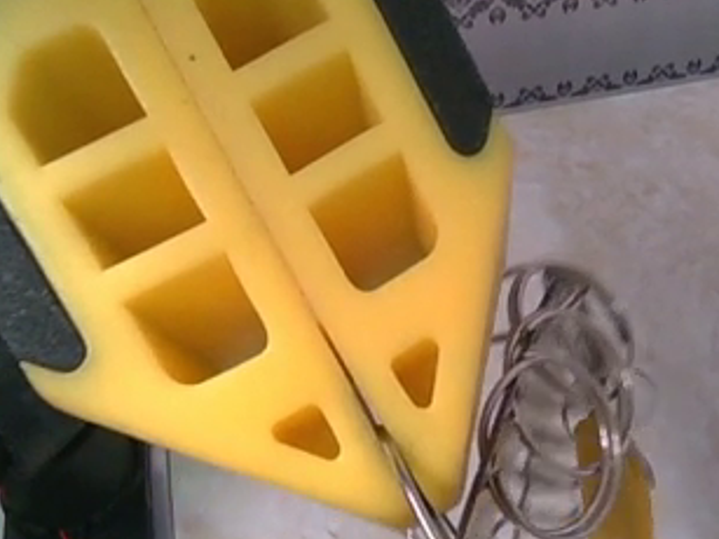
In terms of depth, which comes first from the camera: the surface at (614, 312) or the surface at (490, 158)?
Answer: the surface at (490, 158)
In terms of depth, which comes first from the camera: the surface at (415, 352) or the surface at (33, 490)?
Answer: the surface at (415, 352)
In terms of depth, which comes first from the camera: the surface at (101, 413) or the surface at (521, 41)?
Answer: the surface at (101, 413)
